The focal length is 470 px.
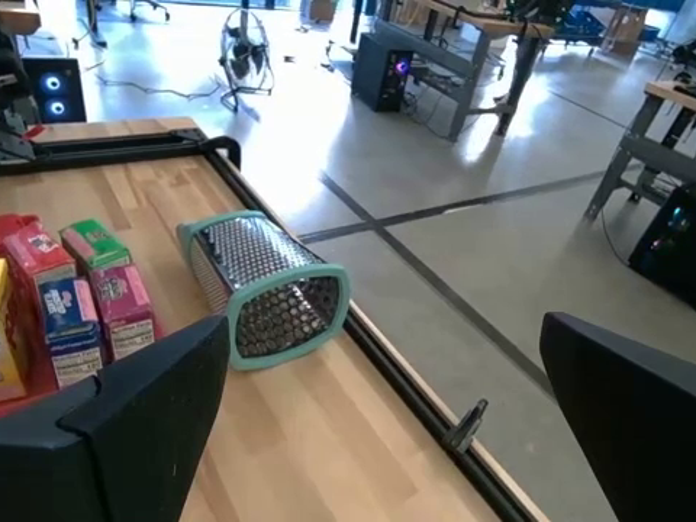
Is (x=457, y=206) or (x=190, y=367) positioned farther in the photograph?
(x=457, y=206)

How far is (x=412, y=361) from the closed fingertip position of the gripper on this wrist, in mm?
1697

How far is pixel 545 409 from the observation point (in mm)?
1683

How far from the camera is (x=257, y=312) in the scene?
57.5 cm

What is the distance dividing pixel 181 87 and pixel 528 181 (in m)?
2.507

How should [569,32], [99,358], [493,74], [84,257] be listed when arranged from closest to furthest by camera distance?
1. [99,358]
2. [84,257]
3. [493,74]
4. [569,32]

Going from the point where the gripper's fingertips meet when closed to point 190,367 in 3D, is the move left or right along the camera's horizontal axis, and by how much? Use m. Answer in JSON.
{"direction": "left", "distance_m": 0.040}

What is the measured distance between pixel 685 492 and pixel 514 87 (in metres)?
3.964

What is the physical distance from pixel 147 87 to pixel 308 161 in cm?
132.6

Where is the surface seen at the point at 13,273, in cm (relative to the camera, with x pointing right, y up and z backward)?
(-32.3, -1.2, -45.5)

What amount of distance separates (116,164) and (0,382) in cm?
49.9

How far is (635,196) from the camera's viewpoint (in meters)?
3.262

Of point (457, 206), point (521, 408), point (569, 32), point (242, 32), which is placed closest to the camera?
point (521, 408)

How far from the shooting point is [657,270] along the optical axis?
2.460 meters

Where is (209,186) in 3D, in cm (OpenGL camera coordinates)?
(-24.5, 13.2, -83.4)

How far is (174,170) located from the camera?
85.7cm

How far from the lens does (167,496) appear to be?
7.9 centimetres

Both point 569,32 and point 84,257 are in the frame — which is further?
point 569,32

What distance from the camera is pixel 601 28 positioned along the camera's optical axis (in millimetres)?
5779

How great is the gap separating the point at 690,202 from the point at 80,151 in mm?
2584

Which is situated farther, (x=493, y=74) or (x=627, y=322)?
(x=493, y=74)

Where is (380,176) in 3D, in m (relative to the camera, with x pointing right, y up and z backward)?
(0.198, 0.515, -2.857)

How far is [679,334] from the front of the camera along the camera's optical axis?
7.146ft

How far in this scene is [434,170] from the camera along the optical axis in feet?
10.073

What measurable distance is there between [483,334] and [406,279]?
1.359 feet

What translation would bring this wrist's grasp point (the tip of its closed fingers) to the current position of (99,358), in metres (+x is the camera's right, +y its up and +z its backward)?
(-0.231, -0.068, -0.307)

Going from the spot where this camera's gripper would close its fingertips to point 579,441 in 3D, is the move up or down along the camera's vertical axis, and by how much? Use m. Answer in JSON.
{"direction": "down", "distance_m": 0.019}
